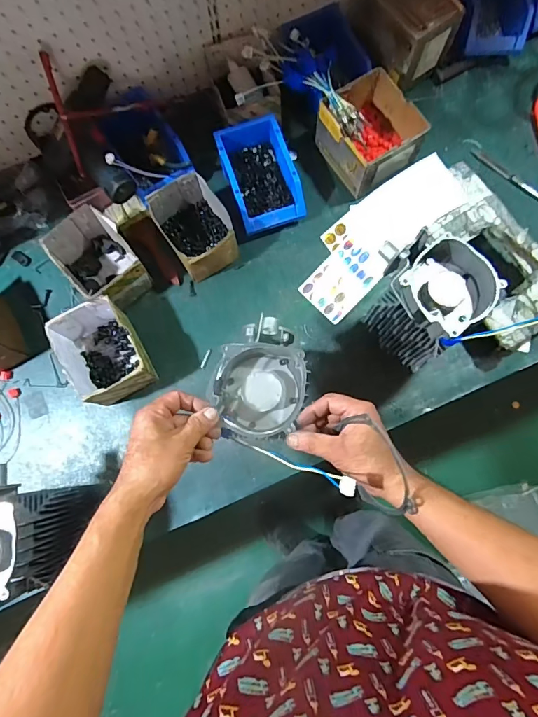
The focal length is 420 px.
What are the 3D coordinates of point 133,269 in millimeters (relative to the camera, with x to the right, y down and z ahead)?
(-220, -145, 677)

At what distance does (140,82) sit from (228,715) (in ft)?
2.94

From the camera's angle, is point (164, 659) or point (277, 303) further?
point (164, 659)

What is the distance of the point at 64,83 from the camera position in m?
0.70

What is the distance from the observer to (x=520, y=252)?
692mm

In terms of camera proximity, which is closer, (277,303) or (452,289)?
(452,289)

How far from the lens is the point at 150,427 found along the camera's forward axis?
440 mm

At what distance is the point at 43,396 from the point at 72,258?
9.82 inches

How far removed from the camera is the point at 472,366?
0.72 meters

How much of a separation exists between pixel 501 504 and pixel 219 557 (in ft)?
3.06

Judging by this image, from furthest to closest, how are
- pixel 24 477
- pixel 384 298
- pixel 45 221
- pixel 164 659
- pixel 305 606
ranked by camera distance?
pixel 164 659 → pixel 45 221 → pixel 24 477 → pixel 384 298 → pixel 305 606

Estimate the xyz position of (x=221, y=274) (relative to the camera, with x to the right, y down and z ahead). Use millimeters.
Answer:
(-87, -154, 768)

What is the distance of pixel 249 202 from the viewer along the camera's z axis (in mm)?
764

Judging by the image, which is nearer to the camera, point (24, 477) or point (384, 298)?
point (384, 298)

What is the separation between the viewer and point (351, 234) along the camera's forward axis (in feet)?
2.46

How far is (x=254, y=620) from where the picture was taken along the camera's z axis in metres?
0.39

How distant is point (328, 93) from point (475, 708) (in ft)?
2.56

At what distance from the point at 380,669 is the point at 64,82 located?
0.89m

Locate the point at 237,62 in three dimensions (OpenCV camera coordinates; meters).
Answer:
(-0.058, -0.534, 0.754)

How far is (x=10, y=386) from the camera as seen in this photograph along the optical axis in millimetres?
733

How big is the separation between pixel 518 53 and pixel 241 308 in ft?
2.37

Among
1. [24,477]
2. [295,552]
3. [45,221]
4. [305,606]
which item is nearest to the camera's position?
[305,606]

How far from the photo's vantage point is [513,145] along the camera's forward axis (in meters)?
0.79
